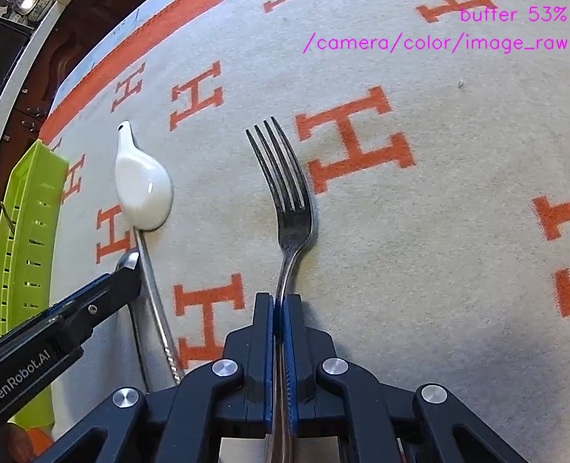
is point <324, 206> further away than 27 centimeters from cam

no

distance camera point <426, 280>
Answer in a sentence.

The z-distance from the camera to point <426, 280> is 10.9 centimeters.

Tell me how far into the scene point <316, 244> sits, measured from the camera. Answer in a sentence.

The picture puts point <316, 244> at a depth of 13.3 centimeters.

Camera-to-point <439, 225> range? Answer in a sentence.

Seen from the camera, point <439, 225> lies at a depth of 11.1 centimeters.

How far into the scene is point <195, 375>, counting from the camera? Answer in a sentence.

From the lens, point <195, 375> is about 7.5 centimeters away.

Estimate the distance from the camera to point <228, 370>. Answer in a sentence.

The distance between the camera and point <228, 370> comes out to 7.8 centimeters.

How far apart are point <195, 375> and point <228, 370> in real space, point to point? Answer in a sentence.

In the real scene, point <195, 375> and point <228, 370> are separated by 0.9 centimeters, point to point.

